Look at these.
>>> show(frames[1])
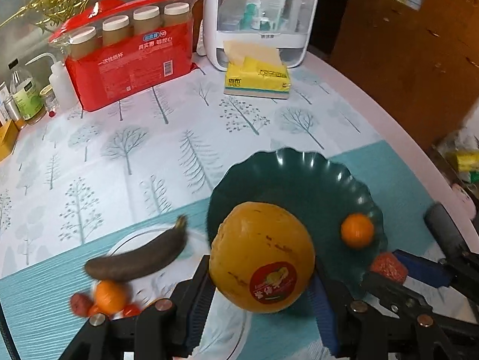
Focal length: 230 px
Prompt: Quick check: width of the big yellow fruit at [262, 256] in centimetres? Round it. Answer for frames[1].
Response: 5 centimetres

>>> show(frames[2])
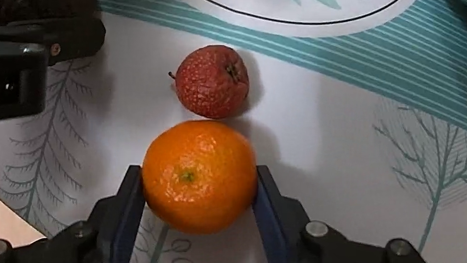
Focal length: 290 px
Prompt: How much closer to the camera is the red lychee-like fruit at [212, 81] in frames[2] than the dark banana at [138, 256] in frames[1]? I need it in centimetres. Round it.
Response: 12 centimetres

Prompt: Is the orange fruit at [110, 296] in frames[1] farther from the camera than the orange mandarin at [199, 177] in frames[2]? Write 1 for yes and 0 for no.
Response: 1

